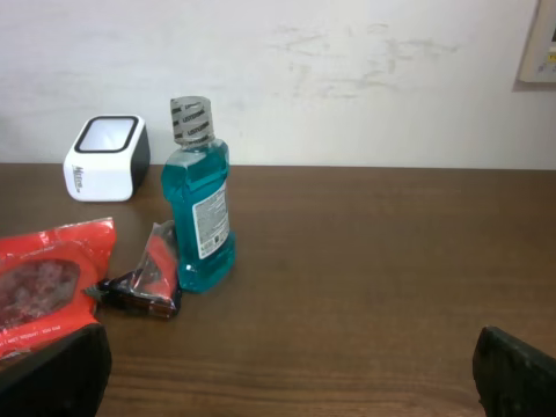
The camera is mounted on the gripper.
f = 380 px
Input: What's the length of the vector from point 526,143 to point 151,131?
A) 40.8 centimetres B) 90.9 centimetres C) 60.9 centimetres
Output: C
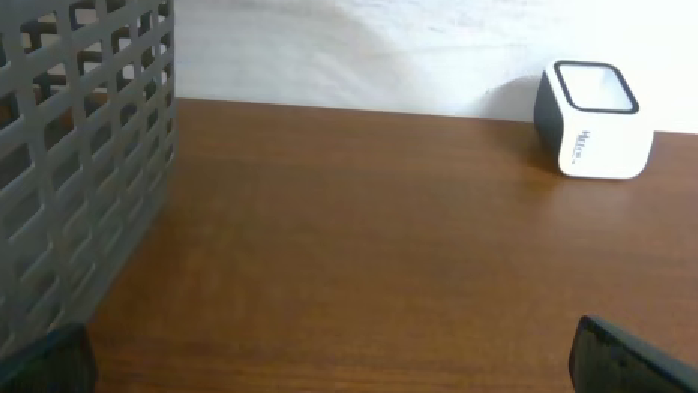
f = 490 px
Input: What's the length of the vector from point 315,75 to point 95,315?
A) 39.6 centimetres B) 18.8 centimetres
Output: A
